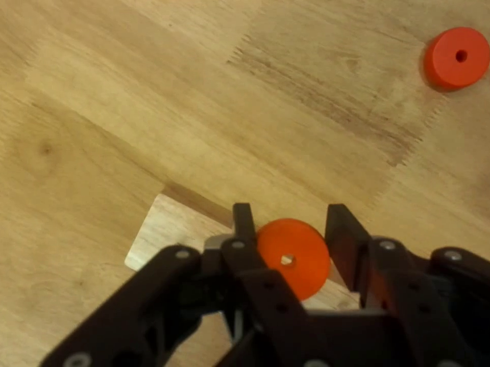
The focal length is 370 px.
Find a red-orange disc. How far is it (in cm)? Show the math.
Location: (300, 261)
Edges: (269, 222), (324, 283)
Apparent size = √((324 − 269)² + (283 − 222)²) = 82 px
True size ≈ 3.8 cm
Depth = focal length × true size / apparent size = 370 × 3.8 / 82 = 17.1 cm
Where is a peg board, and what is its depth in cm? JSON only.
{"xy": [168, 222], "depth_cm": 24.3}
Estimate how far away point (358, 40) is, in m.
0.240
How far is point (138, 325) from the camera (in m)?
0.089
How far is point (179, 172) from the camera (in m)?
0.251
